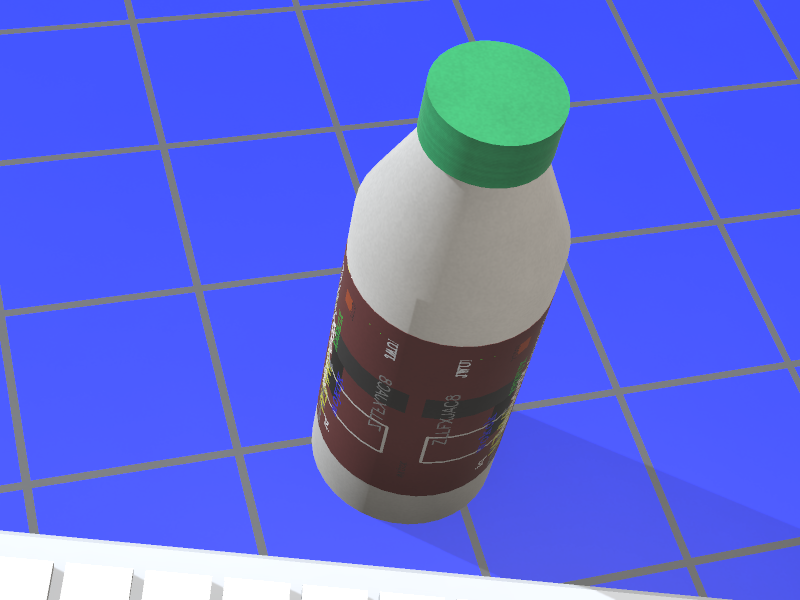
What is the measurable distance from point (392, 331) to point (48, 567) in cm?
10.2

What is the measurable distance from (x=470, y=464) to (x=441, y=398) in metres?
0.04

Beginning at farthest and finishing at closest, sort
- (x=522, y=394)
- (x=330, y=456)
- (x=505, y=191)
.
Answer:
1. (x=522, y=394)
2. (x=330, y=456)
3. (x=505, y=191)

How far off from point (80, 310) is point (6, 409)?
3.8 cm

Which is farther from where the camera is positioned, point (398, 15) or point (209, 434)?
point (398, 15)

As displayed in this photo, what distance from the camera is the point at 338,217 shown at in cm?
47.3

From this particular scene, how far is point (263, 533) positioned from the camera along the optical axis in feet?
1.33

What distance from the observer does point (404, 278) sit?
337 mm

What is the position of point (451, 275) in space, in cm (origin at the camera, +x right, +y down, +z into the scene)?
(1.1, -0.5, 33.4)

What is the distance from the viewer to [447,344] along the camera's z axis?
0.35m

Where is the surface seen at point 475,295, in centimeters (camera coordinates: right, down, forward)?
(1.6, -0.1, 33.6)

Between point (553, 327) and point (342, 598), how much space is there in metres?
0.12

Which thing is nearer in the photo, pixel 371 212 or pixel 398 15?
pixel 371 212

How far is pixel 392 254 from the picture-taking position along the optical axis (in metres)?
0.34

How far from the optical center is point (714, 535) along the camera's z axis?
1.392 ft

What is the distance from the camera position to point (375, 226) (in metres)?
0.34

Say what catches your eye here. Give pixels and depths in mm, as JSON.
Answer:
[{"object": "bottle", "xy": [445, 288], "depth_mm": 335}]

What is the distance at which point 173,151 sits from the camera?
480 mm
